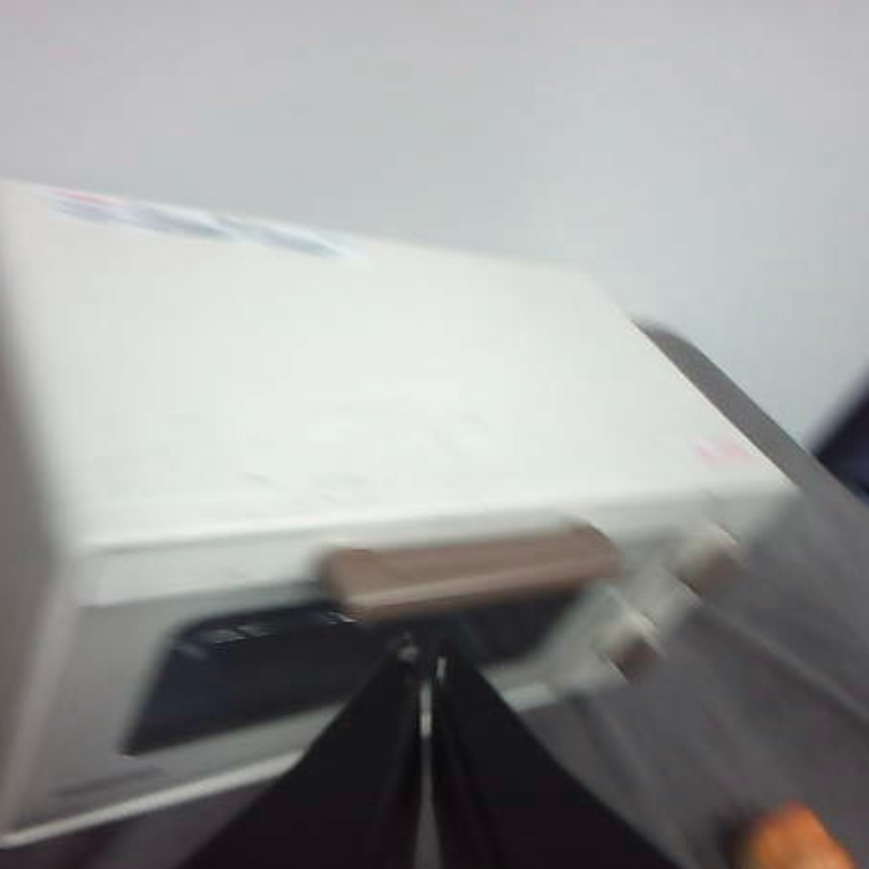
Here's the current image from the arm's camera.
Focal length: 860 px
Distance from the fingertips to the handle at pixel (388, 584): 16.7 centimeters.
